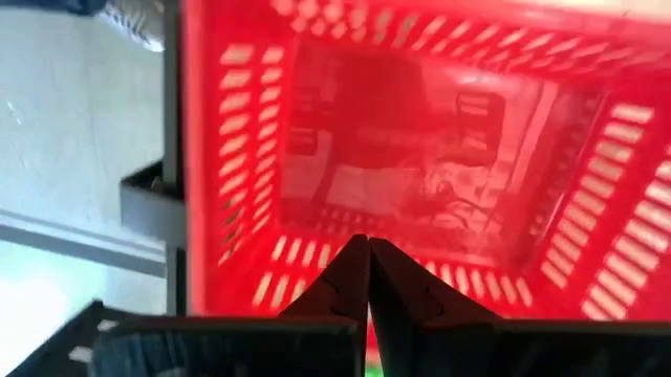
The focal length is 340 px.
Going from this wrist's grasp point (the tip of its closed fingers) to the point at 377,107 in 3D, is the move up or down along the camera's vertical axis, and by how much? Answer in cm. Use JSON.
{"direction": "up", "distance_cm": 6.2}

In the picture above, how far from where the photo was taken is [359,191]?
196 millimetres

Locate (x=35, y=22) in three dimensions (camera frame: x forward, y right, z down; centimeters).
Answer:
(80.9, -72.0, -40.2)

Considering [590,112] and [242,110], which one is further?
[590,112]

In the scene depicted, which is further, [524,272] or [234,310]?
[524,272]

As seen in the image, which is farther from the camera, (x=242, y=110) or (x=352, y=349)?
(x=242, y=110)

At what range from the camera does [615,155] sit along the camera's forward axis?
16.7 centimetres

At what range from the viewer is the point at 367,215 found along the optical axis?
20.1 centimetres

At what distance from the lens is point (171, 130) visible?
6.06 inches

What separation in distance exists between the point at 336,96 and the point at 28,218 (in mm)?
1299

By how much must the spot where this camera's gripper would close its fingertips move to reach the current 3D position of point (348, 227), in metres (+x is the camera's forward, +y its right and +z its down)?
(0.095, -0.003, 0.004)

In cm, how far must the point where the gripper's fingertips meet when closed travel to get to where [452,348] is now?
6.3

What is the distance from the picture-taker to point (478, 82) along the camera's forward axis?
16.9cm

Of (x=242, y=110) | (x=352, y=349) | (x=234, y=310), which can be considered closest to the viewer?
(x=352, y=349)

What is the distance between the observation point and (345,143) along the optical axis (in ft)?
0.61

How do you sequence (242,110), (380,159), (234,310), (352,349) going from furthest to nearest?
(380,159)
(234,310)
(242,110)
(352,349)

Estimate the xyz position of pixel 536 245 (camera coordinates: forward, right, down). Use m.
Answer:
(0.202, 0.120, 0.033)

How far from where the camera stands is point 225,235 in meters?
0.15

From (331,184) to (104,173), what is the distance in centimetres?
99.8

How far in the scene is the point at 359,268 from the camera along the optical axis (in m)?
0.08

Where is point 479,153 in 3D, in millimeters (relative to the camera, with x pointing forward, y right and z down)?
(184, 78, -20)

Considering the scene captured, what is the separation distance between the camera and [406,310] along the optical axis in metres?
0.06

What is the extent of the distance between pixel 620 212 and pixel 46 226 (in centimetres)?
137.2

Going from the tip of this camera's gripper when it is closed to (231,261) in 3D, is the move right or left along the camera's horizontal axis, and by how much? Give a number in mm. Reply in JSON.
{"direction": "left", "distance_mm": 60}

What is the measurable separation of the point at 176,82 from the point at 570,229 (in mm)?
214

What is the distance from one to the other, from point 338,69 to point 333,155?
4.5 centimetres

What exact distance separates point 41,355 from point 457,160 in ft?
1.53
